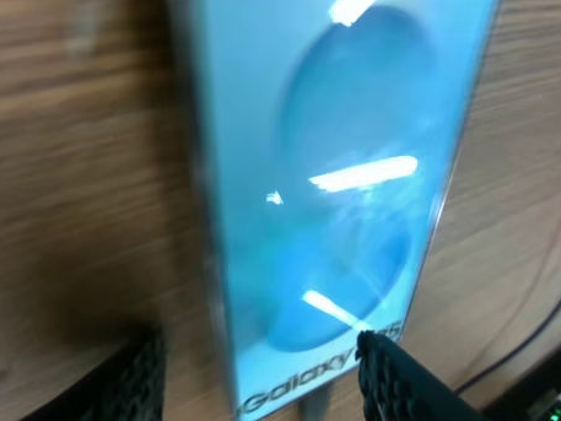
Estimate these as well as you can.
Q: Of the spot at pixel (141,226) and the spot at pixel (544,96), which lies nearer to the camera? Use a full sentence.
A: Of the spot at pixel (141,226) and the spot at pixel (544,96), nearest the camera position is the spot at pixel (141,226).
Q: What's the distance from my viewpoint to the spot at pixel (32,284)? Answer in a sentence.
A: The distance between the camera and the spot at pixel (32,284) comes out to 72 mm.
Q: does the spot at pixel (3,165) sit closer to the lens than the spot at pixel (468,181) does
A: Yes.
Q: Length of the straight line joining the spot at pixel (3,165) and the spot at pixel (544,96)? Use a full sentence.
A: A straight line from the spot at pixel (3,165) to the spot at pixel (544,96) would be 156 mm long.
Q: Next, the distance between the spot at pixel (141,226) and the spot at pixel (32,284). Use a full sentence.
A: Taking depth into account, the spot at pixel (141,226) and the spot at pixel (32,284) are 22 mm apart.
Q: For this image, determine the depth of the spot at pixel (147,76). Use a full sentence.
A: The spot at pixel (147,76) is at a depth of 64 mm.
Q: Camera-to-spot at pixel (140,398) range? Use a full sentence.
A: Relative to the camera, the spot at pixel (140,398) sits at a depth of 78 mm.
